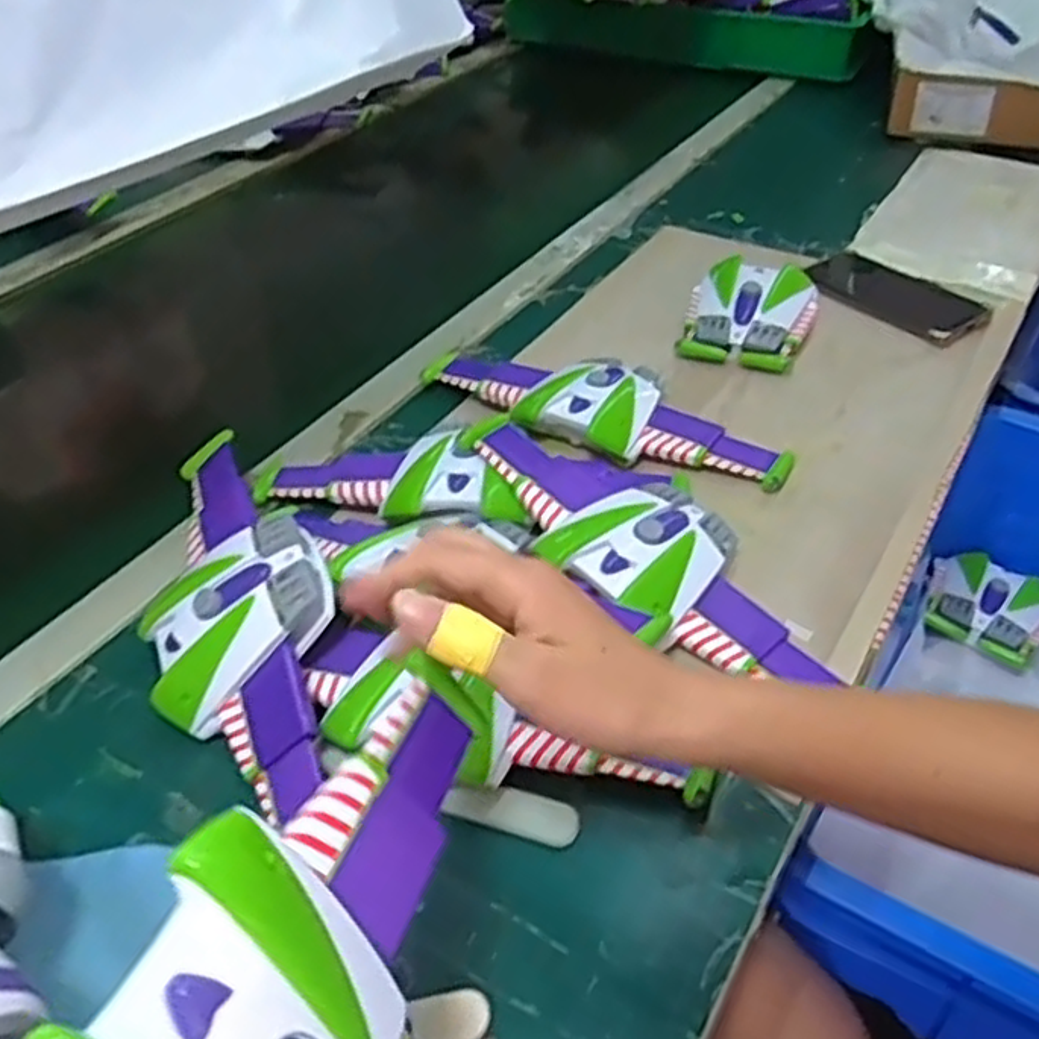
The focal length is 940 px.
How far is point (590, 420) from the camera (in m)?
0.67
